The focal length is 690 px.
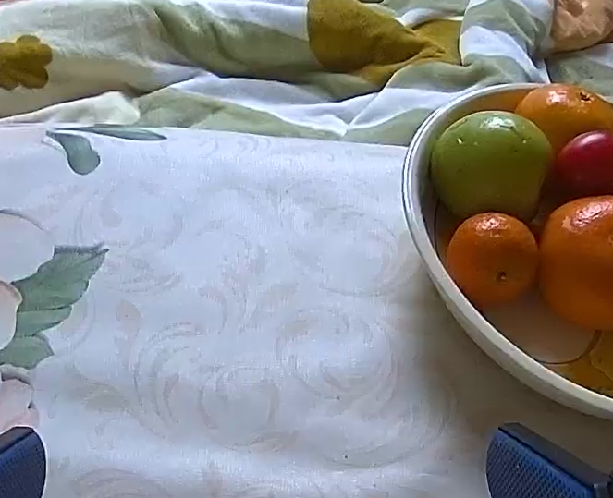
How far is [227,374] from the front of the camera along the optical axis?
0.823 ft

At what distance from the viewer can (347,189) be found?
32.1 cm

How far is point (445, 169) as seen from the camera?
284 mm

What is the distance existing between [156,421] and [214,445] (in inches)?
0.88

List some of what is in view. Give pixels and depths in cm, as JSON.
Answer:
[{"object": "cream bowl", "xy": [471, 319], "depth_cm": 23.6}, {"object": "rumpled striped floral quilt", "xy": [128, 1], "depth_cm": 65.4}]

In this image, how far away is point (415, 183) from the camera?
277 millimetres

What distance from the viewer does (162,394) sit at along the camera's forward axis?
243 mm

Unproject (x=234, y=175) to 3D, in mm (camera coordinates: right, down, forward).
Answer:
(-34, -35, 321)

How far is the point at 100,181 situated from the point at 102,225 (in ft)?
0.10

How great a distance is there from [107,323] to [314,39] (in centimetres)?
48.6

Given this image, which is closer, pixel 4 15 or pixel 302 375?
pixel 302 375

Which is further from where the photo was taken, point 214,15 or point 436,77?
point 214,15

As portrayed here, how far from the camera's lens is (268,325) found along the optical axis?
26.7cm

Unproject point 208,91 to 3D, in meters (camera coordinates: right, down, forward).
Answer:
(-0.094, -0.153, 0.654)

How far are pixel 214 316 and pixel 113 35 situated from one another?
47.5 cm

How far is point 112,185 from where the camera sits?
31.0 cm

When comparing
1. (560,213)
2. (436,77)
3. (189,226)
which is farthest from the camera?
(436,77)

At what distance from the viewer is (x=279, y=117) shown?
2.068 ft
